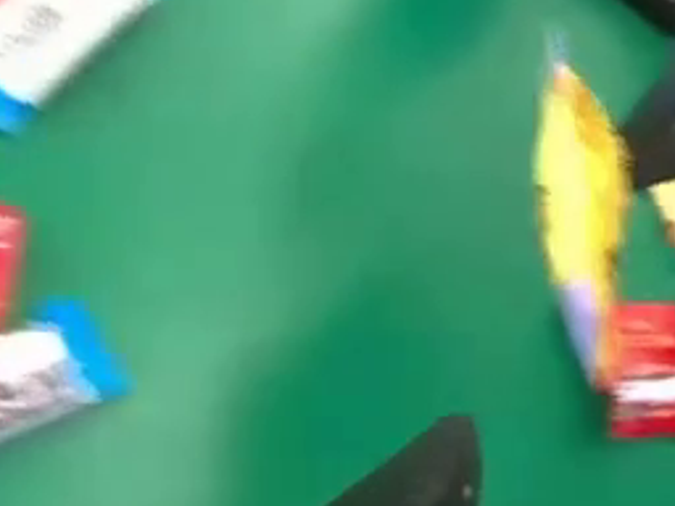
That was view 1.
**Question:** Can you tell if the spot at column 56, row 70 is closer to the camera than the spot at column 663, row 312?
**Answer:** Yep.

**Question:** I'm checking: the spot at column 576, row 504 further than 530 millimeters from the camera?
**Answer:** Nope.

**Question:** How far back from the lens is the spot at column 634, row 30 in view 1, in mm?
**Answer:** 519 millimeters.

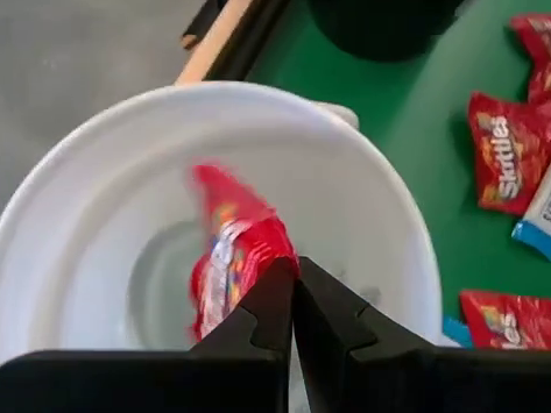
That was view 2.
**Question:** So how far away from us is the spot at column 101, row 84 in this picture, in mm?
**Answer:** 1223 millimeters.

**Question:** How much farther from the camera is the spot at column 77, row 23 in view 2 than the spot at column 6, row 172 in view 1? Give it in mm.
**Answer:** 963 millimeters.

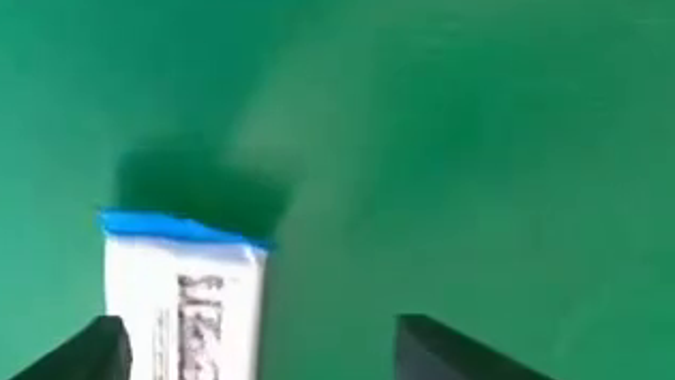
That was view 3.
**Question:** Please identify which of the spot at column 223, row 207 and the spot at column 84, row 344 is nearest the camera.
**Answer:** The spot at column 84, row 344.

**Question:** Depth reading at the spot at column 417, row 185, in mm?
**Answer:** 132 millimeters.

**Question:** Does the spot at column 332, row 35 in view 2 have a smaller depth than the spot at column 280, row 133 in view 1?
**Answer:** Yep.

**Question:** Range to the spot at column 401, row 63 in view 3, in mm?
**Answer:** 123 millimeters.

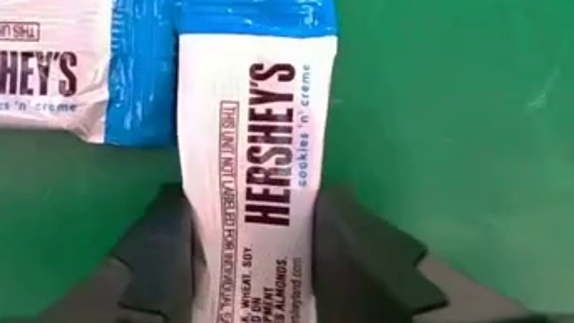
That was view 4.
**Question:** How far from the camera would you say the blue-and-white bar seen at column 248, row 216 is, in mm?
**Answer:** 100 millimeters.

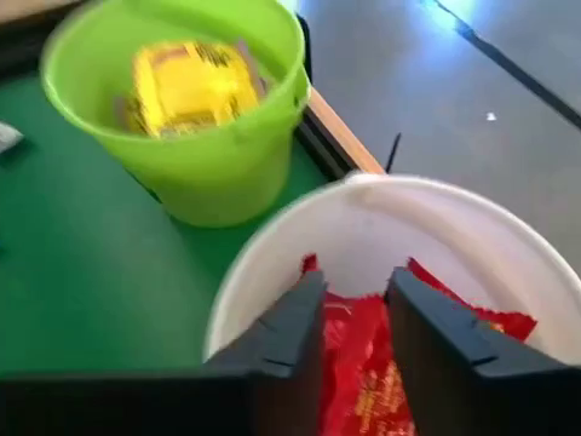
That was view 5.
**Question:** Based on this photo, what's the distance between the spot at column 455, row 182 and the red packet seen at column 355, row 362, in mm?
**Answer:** 1318 millimeters.

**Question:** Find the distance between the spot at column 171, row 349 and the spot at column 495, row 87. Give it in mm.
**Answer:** 1718 millimeters.

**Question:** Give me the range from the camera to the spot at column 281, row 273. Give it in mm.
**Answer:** 177 millimeters.

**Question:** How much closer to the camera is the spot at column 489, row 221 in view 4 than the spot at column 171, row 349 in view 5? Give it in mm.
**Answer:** 141 millimeters.

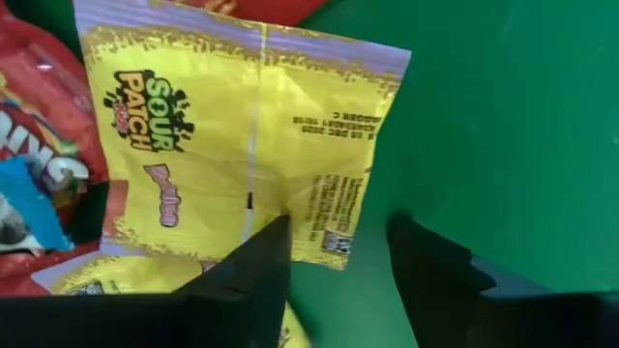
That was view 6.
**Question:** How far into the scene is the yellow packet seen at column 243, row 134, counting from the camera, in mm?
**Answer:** 87 millimeters.

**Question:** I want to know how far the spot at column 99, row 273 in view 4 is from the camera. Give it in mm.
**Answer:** 66 millimeters.

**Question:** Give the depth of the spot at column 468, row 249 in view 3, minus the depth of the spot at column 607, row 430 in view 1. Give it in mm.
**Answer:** -240 millimeters.

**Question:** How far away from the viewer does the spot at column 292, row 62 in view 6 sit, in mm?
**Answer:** 80 millimeters.

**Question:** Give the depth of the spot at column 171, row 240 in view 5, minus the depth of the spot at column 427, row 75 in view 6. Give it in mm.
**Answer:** 211 millimeters.

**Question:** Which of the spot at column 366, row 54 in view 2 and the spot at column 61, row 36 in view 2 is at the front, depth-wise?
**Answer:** The spot at column 366, row 54 in view 2.

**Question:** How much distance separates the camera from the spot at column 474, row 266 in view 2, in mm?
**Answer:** 244 millimeters.

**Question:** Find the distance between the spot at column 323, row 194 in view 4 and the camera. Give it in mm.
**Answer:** 100 millimeters.

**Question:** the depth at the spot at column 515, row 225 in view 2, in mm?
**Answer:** 253 millimeters.

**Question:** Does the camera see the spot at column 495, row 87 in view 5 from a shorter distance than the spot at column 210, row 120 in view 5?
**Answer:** Nope.

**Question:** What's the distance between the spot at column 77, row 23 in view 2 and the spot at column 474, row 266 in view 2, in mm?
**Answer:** 1491 millimeters.

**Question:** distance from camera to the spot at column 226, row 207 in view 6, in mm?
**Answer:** 97 millimeters.

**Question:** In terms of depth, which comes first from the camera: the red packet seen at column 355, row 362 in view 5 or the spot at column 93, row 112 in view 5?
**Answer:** The red packet seen at column 355, row 362 in view 5.

